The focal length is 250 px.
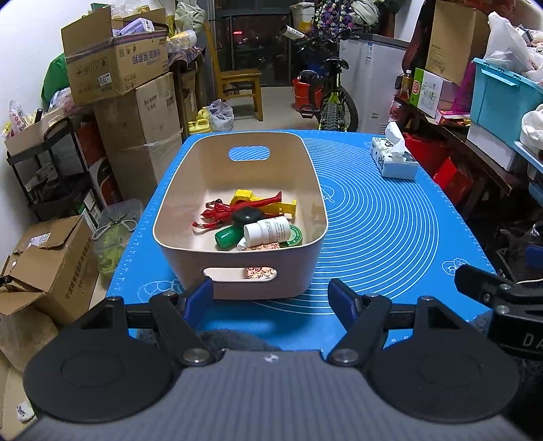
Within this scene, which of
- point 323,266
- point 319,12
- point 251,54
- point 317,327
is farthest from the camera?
point 251,54

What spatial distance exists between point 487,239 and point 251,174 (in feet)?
3.158

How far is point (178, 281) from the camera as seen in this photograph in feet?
1.156

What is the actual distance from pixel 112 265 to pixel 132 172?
45.9 centimetres

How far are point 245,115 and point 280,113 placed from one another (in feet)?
1.064

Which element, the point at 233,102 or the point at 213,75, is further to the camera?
the point at 233,102

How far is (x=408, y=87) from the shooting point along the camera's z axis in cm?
114.7

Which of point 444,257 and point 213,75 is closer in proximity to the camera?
point 444,257

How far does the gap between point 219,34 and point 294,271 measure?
282.9 centimetres

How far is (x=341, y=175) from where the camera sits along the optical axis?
1.870 feet

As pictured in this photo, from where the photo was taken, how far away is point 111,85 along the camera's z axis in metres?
0.692

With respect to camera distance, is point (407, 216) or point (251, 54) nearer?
point (407, 216)

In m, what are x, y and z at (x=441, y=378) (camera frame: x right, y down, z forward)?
(0.041, 0.038, 0.042)

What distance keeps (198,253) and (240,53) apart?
3.273 metres

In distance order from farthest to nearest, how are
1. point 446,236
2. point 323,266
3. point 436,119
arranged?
1. point 436,119
2. point 446,236
3. point 323,266

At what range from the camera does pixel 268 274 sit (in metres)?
0.303

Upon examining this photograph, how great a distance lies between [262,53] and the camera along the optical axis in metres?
2.723

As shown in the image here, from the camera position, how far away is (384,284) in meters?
0.344

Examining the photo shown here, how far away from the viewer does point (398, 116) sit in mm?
1306

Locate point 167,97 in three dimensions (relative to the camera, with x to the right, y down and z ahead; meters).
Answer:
(-0.522, -0.618, 1.069)

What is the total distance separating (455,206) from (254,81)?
1742 mm

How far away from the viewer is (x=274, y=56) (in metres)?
2.770

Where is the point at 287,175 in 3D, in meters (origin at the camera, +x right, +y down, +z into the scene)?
(0.030, -0.094, 0.506)
